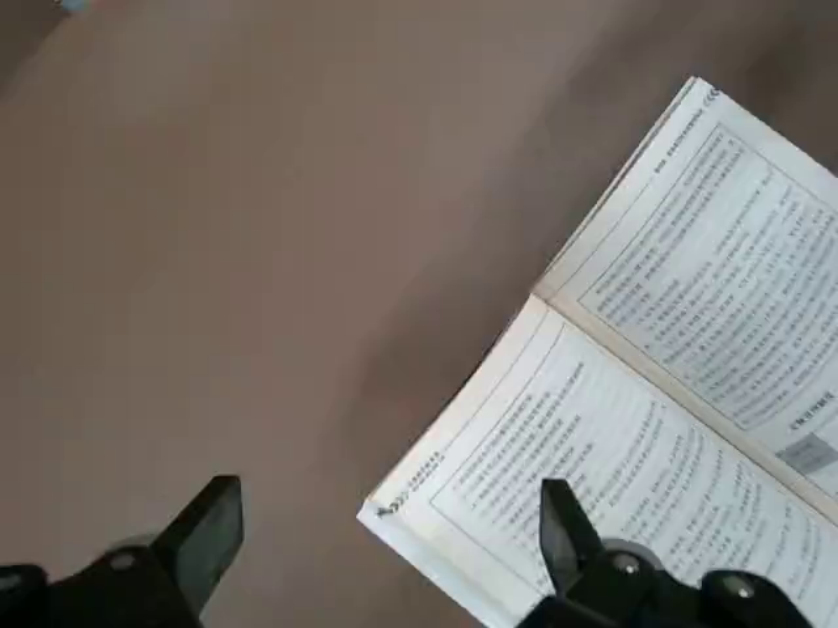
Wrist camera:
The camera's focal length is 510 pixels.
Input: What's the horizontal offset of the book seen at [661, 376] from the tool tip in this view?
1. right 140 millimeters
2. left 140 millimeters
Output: 1.
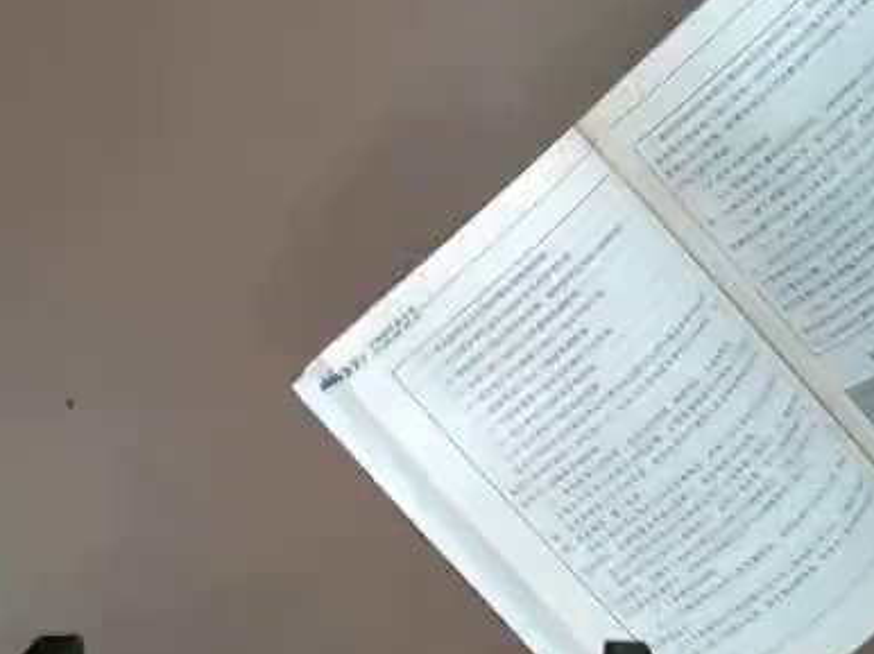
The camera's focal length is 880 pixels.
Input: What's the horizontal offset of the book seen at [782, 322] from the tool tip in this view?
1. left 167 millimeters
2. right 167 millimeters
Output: 2.
